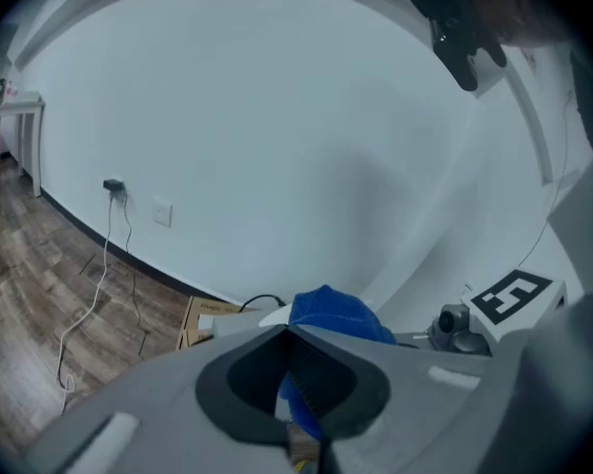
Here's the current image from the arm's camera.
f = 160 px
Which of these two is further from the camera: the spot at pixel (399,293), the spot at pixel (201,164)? The spot at pixel (399,293)
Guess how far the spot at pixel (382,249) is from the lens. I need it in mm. 535 millimetres
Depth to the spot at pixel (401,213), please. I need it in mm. 482 millimetres
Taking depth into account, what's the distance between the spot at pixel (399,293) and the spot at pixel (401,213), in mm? 268 millimetres
